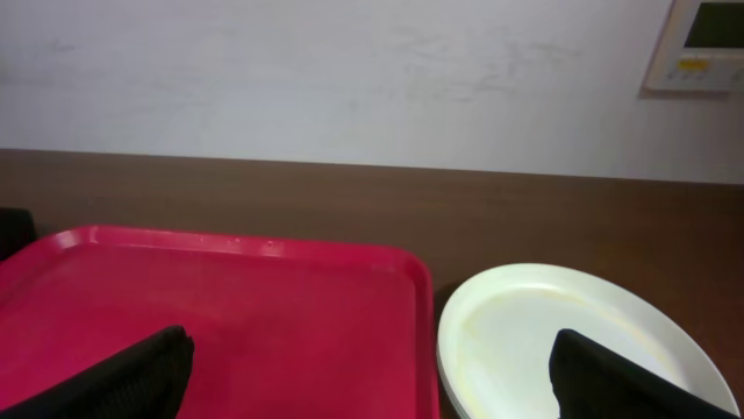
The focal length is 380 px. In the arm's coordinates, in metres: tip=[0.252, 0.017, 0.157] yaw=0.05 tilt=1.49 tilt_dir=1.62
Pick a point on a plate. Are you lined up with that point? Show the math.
Plate: pixel (526, 300)
Where the gripper would land if it went straight down: below the image
Gap right in the image ≈ 0.138 m
Gap up in the image ≈ 0.182 m
Image right, in the arm's axes = (cos(yaw), sin(yaw)) = (cos(0.05), sin(0.05)) = (0.999, 0.050)
Image up, in the arm's axes = (-sin(yaw), cos(yaw)) = (-0.050, 0.999)
Move = gap right × image right + gap up × image up = 0.138 × (0.999, 0.050) + 0.182 × (-0.050, 0.999) = (0.129, 0.189) m
Goal = tip + move = (0.252, 0.017) + (0.129, 0.189) = (0.381, 0.206) m
Distance to move = √(0.129² + 0.189²) = 0.229 m
Lined up (within 0.02 m)? 0.229 ≥ 0.02, so no
